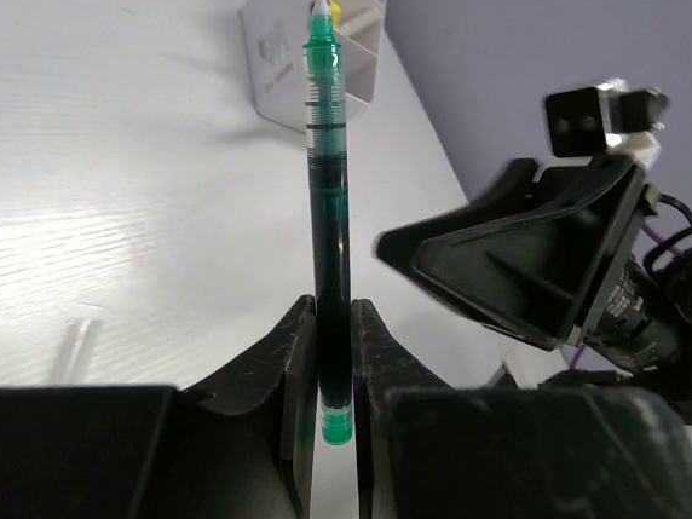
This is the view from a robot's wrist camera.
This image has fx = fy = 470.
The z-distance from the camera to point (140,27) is 388 millimeters.
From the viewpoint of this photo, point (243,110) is 439 millimeters away.
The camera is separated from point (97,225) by 300 millimeters.
